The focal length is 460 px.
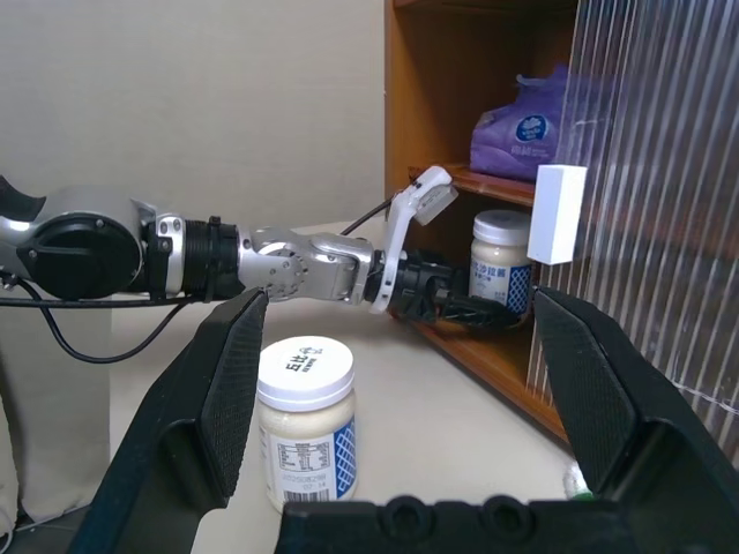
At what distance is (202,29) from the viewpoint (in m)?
0.869

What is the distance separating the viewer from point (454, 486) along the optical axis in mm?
288

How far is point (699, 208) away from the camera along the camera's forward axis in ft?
0.713

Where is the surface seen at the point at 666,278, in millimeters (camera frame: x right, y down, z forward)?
(159, 1, 235)

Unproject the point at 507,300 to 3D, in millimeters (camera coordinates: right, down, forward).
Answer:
(122, 21, 386)

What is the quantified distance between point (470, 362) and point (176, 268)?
247 mm

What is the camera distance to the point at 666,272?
0.235 meters

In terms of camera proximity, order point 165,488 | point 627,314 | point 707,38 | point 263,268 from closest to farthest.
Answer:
point 165,488 → point 707,38 → point 627,314 → point 263,268

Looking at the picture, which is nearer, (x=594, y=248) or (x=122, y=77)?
(x=594, y=248)

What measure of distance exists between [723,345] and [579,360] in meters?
0.189

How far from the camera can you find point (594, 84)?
249 millimetres

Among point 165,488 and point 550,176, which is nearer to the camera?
point 165,488

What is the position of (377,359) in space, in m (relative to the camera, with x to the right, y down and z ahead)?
(0.013, 0.077, 0.425)

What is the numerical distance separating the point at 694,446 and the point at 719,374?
0.207 meters

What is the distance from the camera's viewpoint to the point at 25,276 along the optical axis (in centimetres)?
29.5

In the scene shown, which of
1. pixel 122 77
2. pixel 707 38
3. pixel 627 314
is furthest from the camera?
pixel 122 77

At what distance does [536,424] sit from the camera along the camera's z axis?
0.339 m

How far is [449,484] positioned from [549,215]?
17.9 centimetres

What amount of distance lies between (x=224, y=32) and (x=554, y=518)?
1011mm

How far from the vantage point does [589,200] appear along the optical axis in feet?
0.868

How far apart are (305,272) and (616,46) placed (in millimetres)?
249

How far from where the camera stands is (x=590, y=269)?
0.272m

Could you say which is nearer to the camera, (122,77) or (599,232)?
(599,232)
